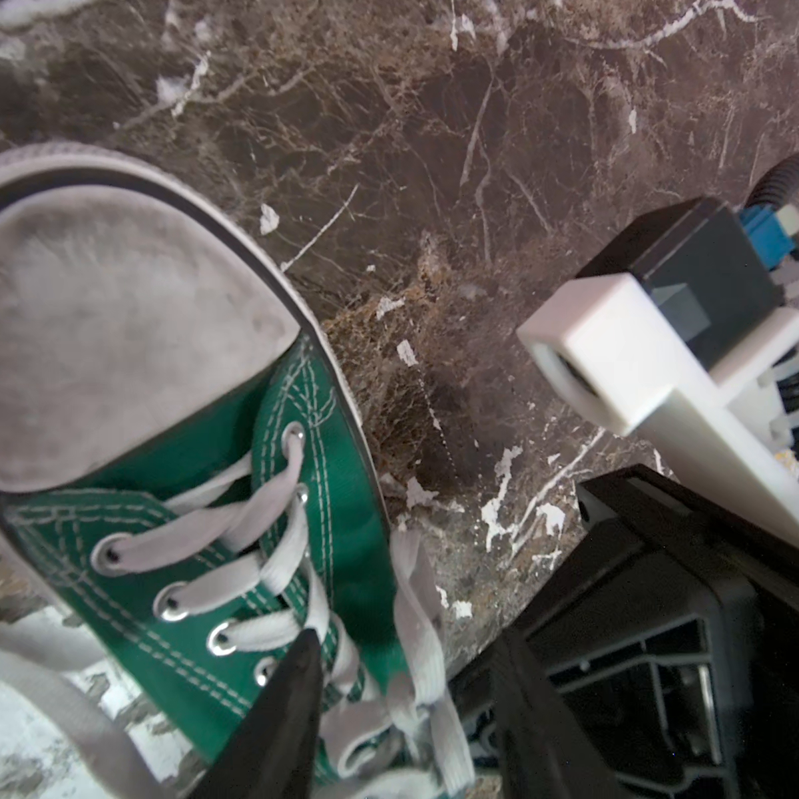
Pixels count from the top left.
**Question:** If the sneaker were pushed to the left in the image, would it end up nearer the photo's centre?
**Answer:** no

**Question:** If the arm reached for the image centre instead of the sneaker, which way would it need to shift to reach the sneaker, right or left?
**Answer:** left

